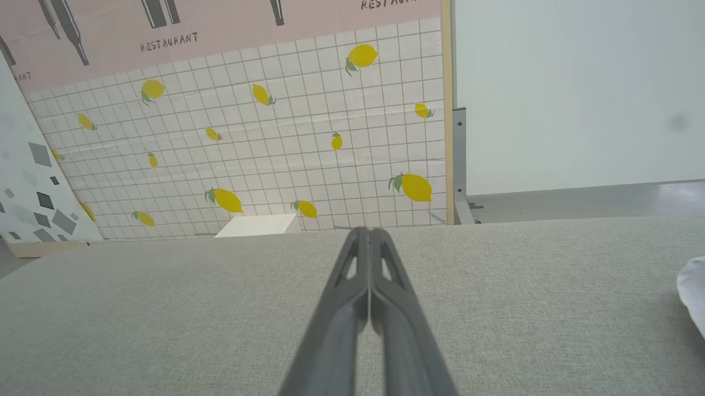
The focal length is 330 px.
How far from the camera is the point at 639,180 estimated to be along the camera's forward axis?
916 millimetres

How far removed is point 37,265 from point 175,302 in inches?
13.74

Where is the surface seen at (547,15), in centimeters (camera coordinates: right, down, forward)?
(47.4, -44.6, 79.1)

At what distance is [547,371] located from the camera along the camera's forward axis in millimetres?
215

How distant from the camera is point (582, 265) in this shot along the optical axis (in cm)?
30.8

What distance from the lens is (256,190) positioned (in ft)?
3.209

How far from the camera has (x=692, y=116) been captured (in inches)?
32.30

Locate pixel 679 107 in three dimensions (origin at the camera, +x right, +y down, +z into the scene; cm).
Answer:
(84.9, -23.7, 81.9)

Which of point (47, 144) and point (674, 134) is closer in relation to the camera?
point (674, 134)

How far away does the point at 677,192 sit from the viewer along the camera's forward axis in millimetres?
908

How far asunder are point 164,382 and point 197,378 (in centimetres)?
2.8

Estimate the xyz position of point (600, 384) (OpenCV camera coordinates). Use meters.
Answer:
(0.159, 0.120, 0.201)

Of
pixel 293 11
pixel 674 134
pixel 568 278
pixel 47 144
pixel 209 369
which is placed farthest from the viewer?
pixel 47 144

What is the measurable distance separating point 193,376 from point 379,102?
68.5cm

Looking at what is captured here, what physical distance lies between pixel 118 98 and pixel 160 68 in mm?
174

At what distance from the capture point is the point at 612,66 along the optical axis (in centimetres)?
81.1

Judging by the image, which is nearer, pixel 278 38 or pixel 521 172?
pixel 278 38

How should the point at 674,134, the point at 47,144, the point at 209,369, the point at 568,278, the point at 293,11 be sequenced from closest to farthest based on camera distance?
the point at 209,369, the point at 568,278, the point at 293,11, the point at 674,134, the point at 47,144

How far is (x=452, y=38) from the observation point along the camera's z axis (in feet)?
2.354

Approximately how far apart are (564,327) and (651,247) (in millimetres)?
168

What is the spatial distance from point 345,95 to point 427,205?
0.357 metres

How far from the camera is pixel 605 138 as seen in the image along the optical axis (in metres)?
0.886

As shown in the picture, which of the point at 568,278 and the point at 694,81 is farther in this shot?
the point at 694,81
